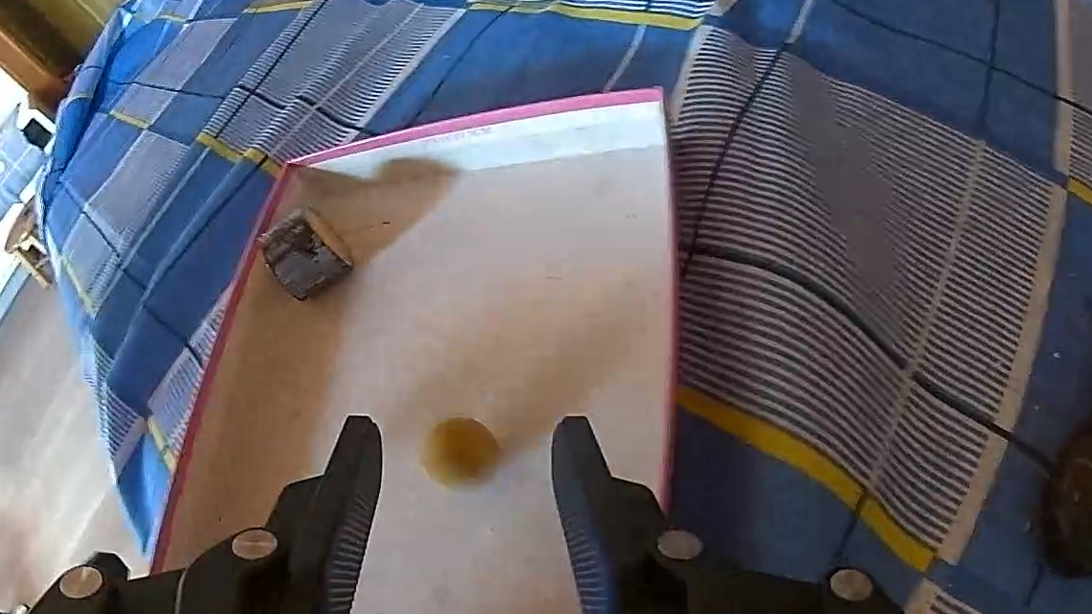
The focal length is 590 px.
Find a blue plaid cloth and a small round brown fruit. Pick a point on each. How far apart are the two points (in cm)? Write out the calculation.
Blue plaid cloth: pixel (955, 143), depth ≈ 16.6 cm
Small round brown fruit: pixel (459, 455), depth ≈ 18.2 cm
Gap in the image plane ≈ 22.1 cm
Depth gap = 18.2 - 16.6 = 1.6 cm
Total distance = √(gap in the image plane² + depth gap²) = √(22.1² + 1.6²) = 22.2 cm
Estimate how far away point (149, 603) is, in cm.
6.5
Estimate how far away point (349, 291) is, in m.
0.262
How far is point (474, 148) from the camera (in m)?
0.253
